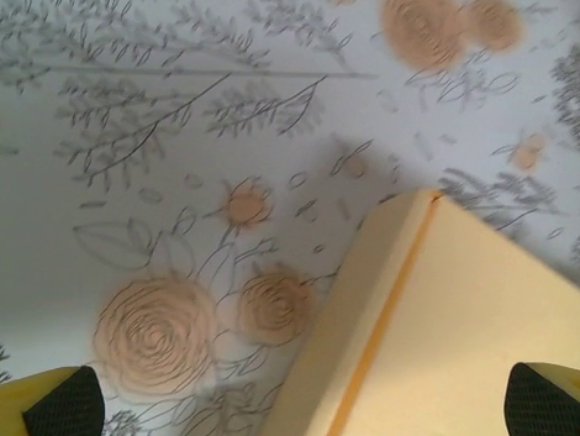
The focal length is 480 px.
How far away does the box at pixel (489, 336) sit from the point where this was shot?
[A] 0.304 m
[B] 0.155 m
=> [B] 0.155 m
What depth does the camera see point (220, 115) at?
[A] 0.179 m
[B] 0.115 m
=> [A] 0.179 m
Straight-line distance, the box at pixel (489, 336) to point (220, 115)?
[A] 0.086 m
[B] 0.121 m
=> [B] 0.121 m
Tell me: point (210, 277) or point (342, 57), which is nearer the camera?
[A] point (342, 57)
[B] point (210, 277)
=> [B] point (210, 277)
